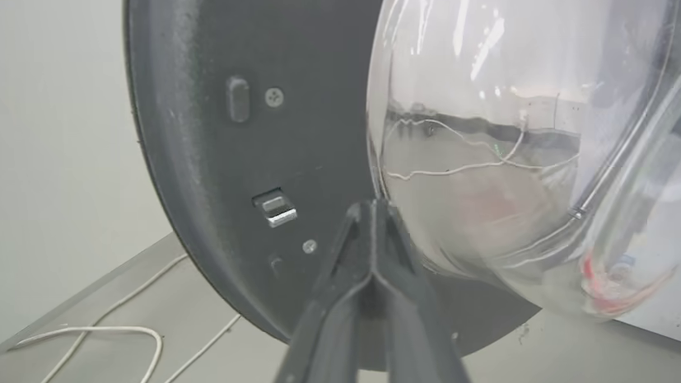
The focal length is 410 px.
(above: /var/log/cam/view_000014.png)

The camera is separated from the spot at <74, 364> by 81 centimeters.
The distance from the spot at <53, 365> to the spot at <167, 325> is 22 centimeters.
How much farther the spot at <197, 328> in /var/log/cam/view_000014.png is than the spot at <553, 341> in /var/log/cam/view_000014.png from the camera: 19 centimeters.
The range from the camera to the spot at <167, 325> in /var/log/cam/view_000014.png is 85 centimeters.
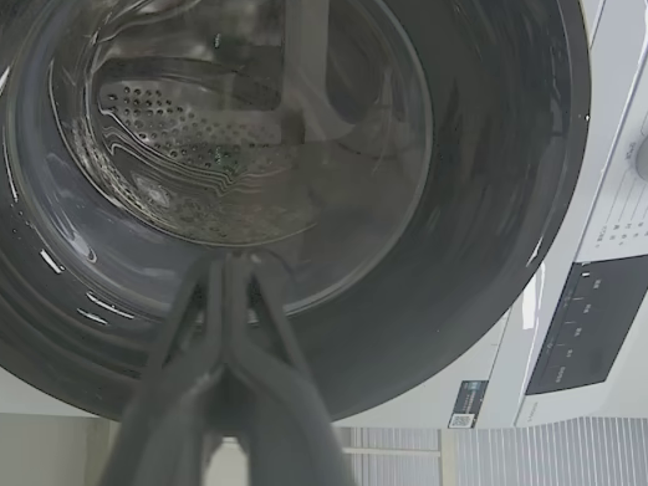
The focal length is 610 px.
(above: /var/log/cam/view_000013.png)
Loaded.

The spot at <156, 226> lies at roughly 54 centimeters from the camera.
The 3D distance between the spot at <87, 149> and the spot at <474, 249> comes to 32 centimeters.
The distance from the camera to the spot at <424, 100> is 43 centimeters.
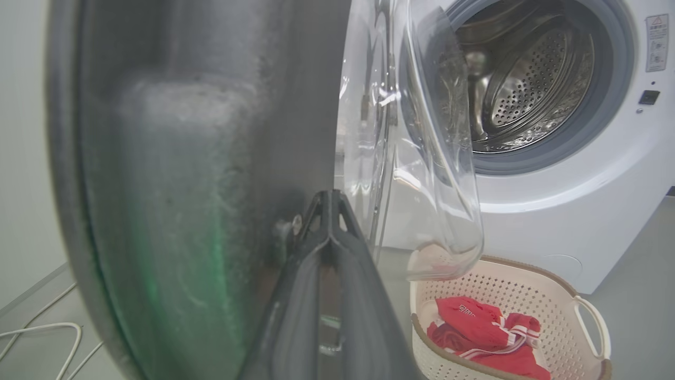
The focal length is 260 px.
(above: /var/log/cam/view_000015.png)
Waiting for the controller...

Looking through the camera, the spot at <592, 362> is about 37 centimeters away.
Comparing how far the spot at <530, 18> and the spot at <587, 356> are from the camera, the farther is the spot at <530, 18>.
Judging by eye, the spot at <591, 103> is 43 centimeters from the camera.
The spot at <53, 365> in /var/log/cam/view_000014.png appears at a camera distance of 82 centimeters.
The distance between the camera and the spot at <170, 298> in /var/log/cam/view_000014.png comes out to 92 centimeters.
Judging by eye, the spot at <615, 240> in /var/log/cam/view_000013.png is 53 centimeters from the camera.
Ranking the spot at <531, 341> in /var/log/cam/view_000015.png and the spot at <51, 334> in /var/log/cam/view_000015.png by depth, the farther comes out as the spot at <51, 334> in /var/log/cam/view_000015.png.
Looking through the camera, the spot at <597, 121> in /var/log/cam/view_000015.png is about 43 centimeters away.
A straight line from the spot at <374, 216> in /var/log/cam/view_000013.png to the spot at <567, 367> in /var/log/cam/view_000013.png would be 26 centimeters long.
